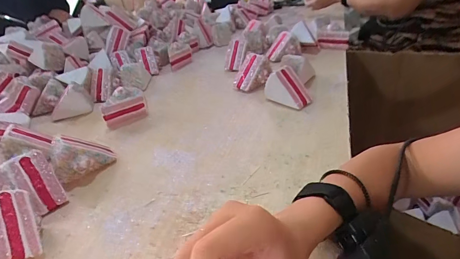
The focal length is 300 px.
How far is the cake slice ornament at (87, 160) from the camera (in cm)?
46.5
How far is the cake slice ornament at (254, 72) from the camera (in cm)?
66.4
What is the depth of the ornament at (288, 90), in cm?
57.9
